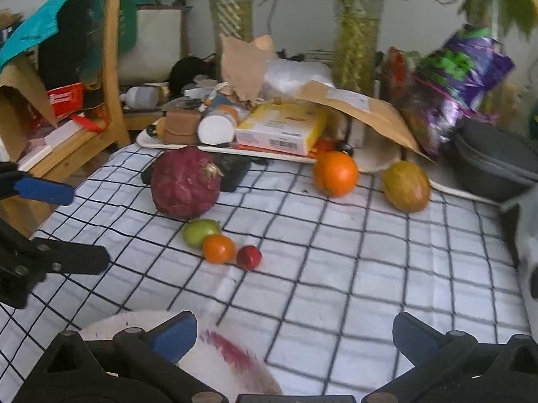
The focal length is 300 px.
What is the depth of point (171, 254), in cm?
28.3
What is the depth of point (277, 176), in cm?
37.5
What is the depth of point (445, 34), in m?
0.692
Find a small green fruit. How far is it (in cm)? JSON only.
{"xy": [200, 232], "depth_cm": 27.6}
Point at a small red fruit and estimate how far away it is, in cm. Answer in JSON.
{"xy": [249, 257], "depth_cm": 26.0}
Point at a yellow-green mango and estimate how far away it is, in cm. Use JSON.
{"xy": [405, 186], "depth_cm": 29.8}
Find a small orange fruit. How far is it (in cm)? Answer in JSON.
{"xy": [219, 249], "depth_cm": 26.5}
